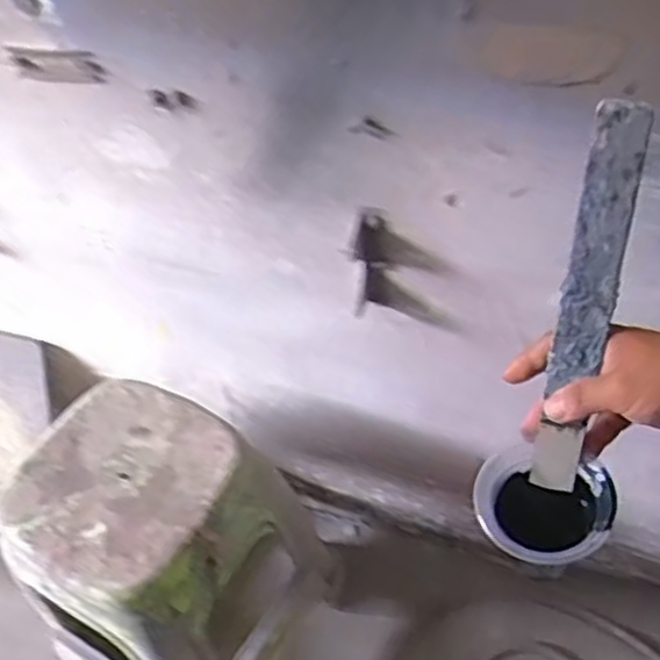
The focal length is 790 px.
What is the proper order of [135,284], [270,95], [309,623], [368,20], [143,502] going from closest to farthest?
[368,20], [270,95], [143,502], [135,284], [309,623]

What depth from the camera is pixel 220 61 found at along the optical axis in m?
0.818

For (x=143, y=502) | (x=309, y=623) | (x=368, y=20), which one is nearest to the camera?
(x=368, y=20)

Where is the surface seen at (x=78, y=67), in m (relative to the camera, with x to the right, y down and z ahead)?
(-0.275, -0.287, 0.889)

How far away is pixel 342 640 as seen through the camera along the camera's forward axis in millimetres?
1409

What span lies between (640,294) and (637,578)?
30.59 inches

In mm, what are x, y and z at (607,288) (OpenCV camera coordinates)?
(176, -26, 495)

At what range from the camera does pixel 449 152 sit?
82.2 centimetres

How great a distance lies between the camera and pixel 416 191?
87.6cm

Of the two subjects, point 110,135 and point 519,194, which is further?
point 110,135

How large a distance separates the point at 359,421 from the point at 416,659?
0.459m

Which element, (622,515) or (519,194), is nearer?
(519,194)

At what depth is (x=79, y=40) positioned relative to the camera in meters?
0.858

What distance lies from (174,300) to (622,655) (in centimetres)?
99.2

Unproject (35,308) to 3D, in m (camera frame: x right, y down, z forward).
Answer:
(-0.487, -0.035, 1.336)

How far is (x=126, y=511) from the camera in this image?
1.048 meters

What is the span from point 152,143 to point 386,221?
28.8cm

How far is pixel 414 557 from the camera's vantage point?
154.5cm

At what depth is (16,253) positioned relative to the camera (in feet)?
4.037

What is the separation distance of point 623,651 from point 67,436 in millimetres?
1019

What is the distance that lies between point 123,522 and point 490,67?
0.716 meters

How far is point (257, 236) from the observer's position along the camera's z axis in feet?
3.331
